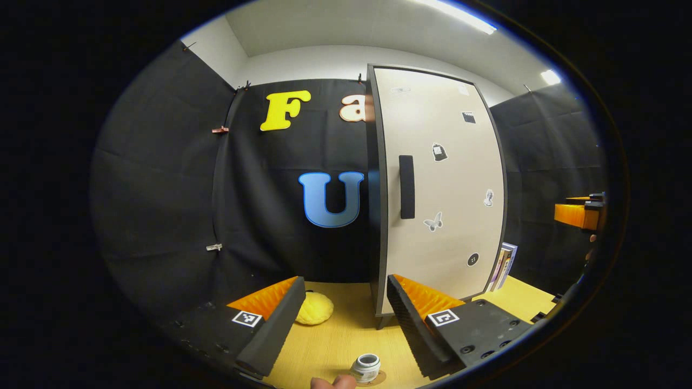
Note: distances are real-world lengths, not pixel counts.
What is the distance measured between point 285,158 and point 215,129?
46.6 centimetres

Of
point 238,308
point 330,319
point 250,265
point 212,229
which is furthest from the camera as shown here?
point 250,265

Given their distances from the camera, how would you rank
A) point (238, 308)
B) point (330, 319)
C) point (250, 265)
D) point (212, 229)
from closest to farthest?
point (238, 308) → point (330, 319) → point (212, 229) → point (250, 265)

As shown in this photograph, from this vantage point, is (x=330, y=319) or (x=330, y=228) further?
(x=330, y=228)

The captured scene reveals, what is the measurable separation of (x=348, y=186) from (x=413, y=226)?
0.495 meters

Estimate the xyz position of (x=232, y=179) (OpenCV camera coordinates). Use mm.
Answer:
(-591, -98, 764)

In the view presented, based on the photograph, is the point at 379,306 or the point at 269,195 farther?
the point at 269,195

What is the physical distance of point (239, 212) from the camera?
0.774 m

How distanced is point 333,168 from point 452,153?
56.4 cm

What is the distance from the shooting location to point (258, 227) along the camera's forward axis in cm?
79.1

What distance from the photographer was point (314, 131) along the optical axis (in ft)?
2.655

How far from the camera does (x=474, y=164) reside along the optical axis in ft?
1.132

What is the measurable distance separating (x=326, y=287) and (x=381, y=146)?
2.479 ft

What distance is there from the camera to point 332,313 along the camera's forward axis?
0.512 meters

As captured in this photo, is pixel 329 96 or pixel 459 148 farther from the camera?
pixel 329 96

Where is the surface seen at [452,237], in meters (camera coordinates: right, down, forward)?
(0.259, 0.114, 0.349)

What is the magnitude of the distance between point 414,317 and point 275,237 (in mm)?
838

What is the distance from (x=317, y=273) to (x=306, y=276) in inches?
2.52

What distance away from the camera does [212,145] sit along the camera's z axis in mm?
669

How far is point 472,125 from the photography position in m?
0.343

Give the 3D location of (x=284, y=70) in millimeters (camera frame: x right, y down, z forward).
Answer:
(-406, -958, 809)

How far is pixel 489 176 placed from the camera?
0.347 metres

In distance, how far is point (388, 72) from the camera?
0.353 m
